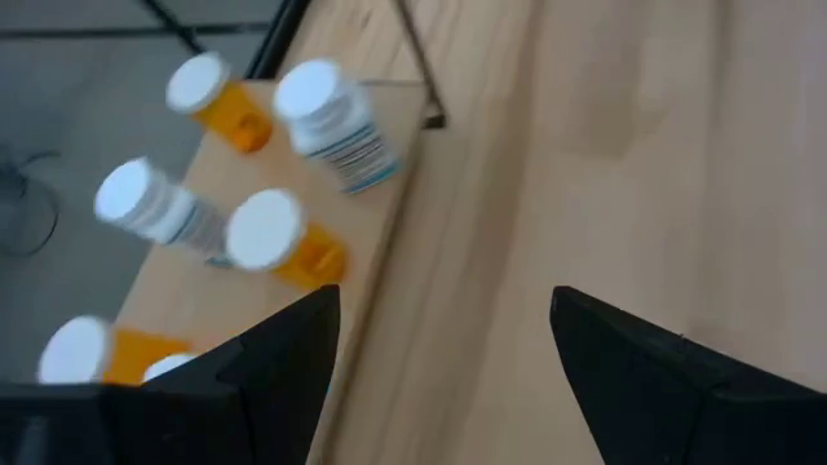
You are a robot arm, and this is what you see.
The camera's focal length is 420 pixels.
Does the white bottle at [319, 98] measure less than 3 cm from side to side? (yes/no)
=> No
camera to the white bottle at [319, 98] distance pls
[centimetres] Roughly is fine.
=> 22 cm or so.
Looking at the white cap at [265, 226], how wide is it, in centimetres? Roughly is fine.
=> It measures about 5 cm.
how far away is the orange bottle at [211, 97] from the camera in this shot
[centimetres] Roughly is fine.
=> Its depth is about 28 cm.
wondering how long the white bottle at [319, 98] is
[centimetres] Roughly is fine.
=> around 9 cm
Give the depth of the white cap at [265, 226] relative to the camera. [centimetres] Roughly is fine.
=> Its depth is about 21 cm.
